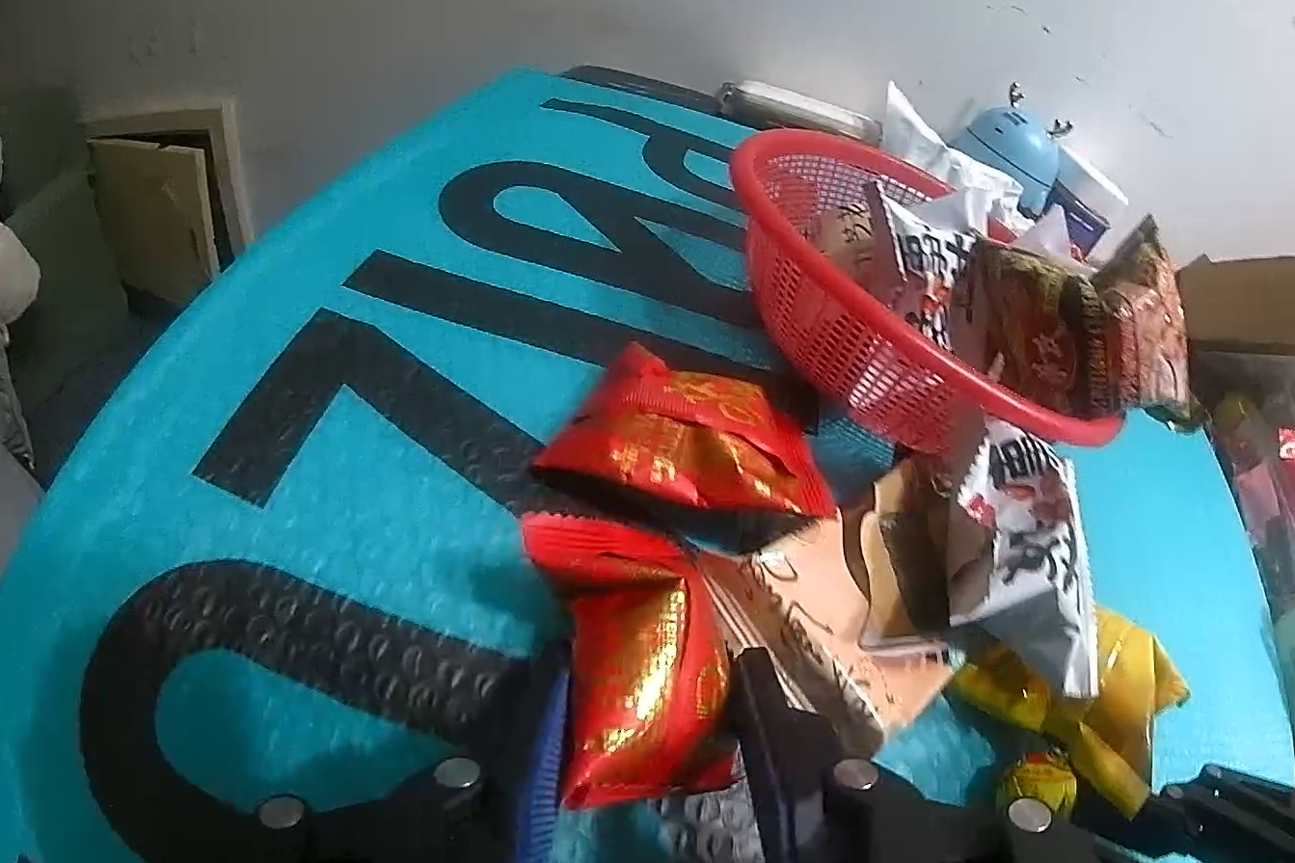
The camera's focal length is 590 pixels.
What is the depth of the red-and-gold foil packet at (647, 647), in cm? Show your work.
True size ≈ 2.8 cm
Edge pixels: (573, 659), (719, 637)
Size in pixels = √((719 − 573)² + (659 − 637)²) = 148 px
Distance from the camera = focal length × true size / size in pixels = 590 × 2.8 / 148 = 11.2 cm
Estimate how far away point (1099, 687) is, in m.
0.118
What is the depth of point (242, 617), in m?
0.113
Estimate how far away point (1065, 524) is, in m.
0.115
